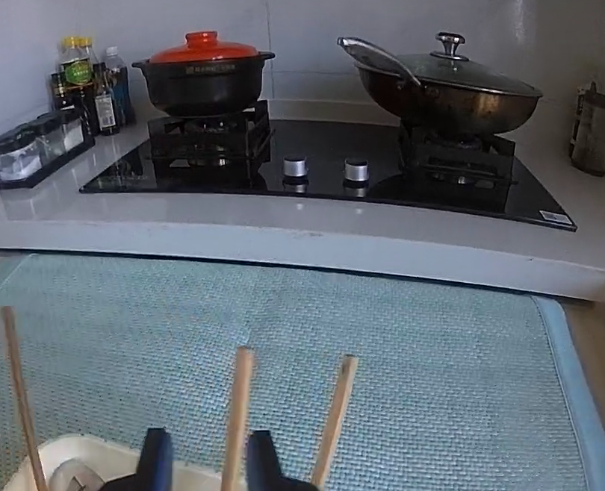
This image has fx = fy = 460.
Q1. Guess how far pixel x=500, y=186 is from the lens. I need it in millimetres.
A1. 679

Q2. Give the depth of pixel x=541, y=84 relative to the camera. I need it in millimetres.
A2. 908

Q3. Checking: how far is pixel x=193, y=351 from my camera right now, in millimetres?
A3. 427

